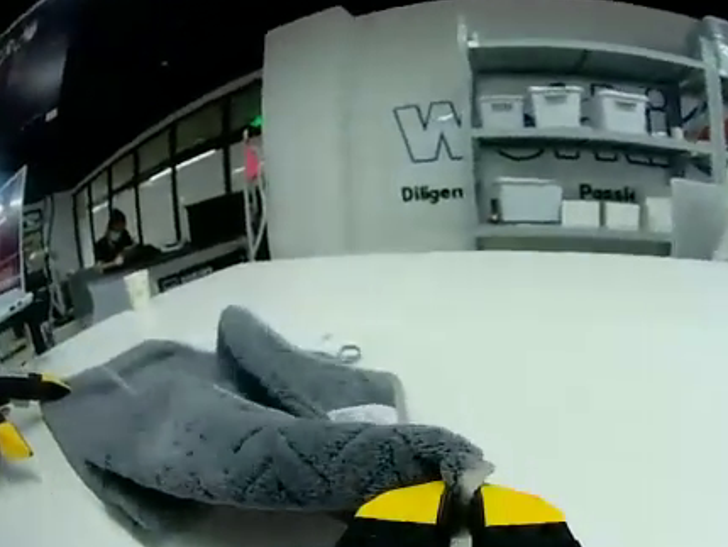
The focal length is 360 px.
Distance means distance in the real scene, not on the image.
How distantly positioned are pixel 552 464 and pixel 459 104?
264.2cm

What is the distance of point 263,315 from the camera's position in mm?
560

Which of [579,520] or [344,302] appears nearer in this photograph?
[579,520]

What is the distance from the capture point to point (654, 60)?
51.99 inches

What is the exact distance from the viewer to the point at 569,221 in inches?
72.85

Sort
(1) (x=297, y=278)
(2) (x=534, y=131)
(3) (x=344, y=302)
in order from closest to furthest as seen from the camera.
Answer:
1. (3) (x=344, y=302)
2. (1) (x=297, y=278)
3. (2) (x=534, y=131)

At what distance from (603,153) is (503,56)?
0.990 metres

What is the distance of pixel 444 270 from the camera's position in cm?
72.8

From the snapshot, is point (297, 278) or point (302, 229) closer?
point (297, 278)

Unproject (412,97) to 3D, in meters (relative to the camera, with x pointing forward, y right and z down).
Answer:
(2.476, 0.293, -1.340)

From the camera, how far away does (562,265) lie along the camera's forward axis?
2.252 ft

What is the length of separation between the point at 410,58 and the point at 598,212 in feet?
5.869

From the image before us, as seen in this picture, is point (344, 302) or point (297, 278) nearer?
point (344, 302)

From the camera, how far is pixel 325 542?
143 millimetres

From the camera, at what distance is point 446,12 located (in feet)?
7.310

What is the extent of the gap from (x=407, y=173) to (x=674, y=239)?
192.5 centimetres

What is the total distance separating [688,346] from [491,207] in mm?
2003

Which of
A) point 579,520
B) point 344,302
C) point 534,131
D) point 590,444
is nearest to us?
point 579,520

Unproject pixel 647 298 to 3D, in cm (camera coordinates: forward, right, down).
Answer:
(41.8, 42.3, 2.6)

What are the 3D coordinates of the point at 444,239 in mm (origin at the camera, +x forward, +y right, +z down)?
(2615, 589, -256)

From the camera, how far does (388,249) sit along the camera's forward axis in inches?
109.51

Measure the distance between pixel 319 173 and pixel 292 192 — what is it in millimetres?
266

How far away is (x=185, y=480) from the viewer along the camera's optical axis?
13.2 cm
